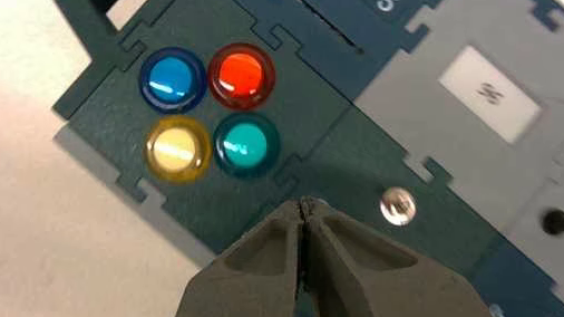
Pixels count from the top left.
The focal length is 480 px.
The true width of the green button seen at [245, 145] is 3 centimeters.
The camera depth at the green button seen at [245, 145] is 22 centimeters.
